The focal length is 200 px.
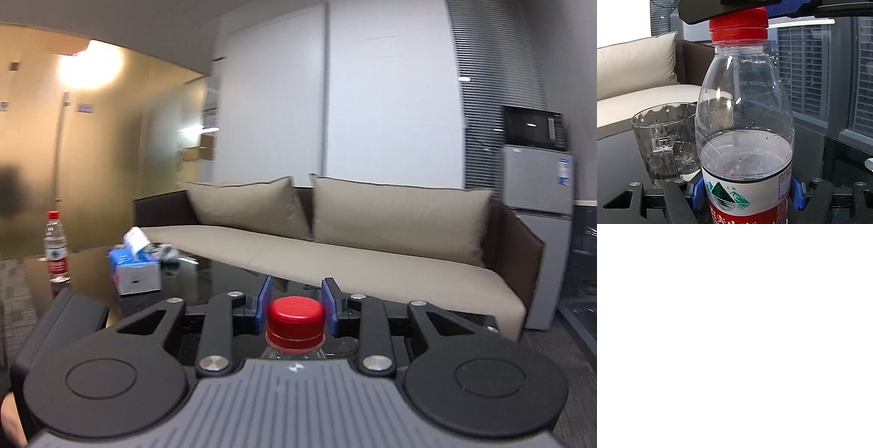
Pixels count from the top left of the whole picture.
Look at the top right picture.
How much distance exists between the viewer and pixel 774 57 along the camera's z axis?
1523 millimetres

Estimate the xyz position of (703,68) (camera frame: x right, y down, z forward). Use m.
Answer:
(-0.190, -0.266, 1.202)

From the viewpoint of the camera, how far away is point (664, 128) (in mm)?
177

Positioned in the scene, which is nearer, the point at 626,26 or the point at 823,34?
the point at 823,34

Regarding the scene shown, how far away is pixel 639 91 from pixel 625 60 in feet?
0.73

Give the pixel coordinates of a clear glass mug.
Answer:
[663,140]

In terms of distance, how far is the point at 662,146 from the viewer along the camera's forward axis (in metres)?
0.18

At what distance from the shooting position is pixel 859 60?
3.477 ft

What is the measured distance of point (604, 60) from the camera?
1042mm

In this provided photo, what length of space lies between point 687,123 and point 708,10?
4.75 inches

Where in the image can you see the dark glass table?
(848, 150)

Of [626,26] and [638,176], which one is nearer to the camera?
[638,176]

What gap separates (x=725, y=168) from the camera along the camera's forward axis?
10.0 cm

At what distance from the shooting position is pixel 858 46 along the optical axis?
1041 millimetres

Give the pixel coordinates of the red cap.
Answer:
(738,20)

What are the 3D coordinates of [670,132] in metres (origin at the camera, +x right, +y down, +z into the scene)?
(-0.060, 0.019, 0.179)

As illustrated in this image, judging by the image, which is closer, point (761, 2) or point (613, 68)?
point (761, 2)

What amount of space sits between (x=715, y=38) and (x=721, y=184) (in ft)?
0.25

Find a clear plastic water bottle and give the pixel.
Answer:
(745, 107)

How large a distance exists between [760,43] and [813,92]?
51.82 inches

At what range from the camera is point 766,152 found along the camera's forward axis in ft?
0.32
